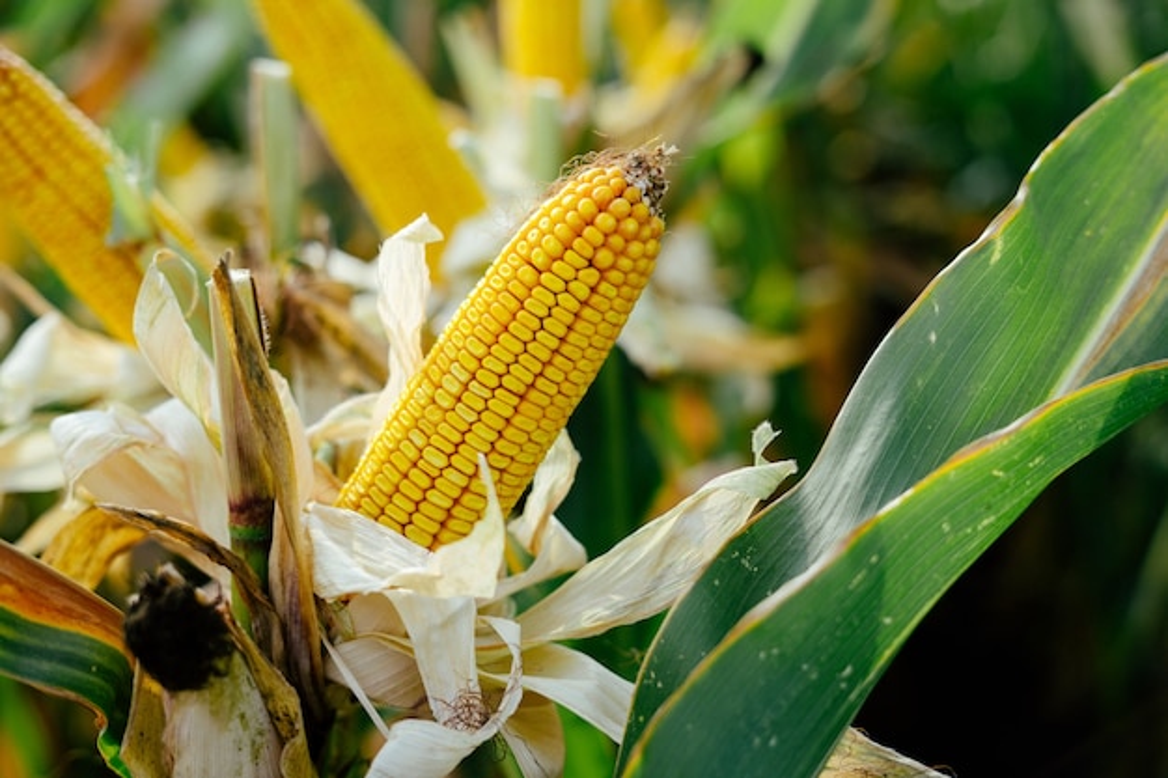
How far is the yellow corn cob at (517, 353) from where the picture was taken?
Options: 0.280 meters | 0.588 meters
0.588 meters
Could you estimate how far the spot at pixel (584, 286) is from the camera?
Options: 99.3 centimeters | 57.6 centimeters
57.6 centimeters
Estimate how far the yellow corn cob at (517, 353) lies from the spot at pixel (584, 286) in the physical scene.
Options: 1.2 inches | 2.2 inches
1.2 inches
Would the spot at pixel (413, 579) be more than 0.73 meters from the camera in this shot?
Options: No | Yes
No
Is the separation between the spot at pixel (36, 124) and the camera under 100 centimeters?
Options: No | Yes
Yes
